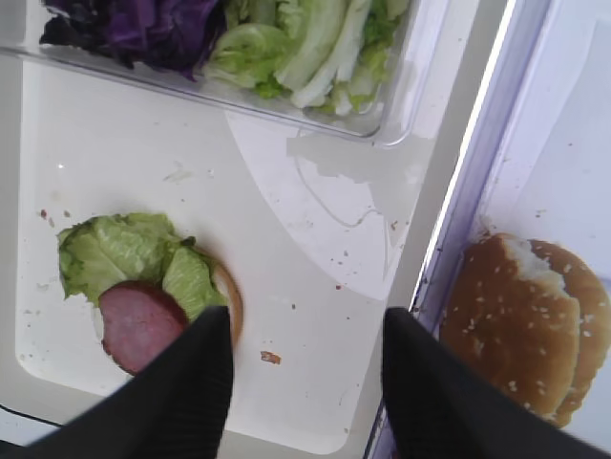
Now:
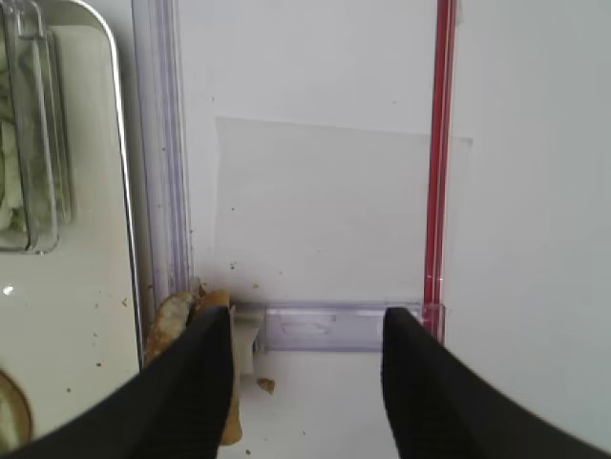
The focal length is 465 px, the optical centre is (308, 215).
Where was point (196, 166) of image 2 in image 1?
[545, 81]
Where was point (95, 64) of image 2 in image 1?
out of view
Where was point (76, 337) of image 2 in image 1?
[321, 249]
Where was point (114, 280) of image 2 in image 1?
[388, 196]
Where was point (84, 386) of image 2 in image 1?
[311, 305]
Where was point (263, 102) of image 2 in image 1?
out of view
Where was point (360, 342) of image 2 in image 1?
out of view
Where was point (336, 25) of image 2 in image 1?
out of view
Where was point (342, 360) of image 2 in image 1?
out of view
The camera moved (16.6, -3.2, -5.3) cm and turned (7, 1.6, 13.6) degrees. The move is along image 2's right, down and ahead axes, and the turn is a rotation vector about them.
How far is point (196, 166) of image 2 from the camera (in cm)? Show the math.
Same point in image 1: (545, 81)
Lens distortion: small
Corrected for the turn = (545, 81) rotated by (-7, -1.6, -13.6) degrees = (492, 94)
Shift in x = 492 - 196 = 296 px
Pixels from centre = 492 - 308 = 184 px
Depth = (focal length · move right - pixels from centre · move ahead) / shift = (465 · 16.6 - 184 · (-5.3)) / 296 = (7719 - (-975.2)) / 296 = 8694.2 / 296 = 29.4 cm
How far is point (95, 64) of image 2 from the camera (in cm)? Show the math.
Same point in image 1: out of view, so can't triangulate
Estimated depth ≈ 28.3 cm
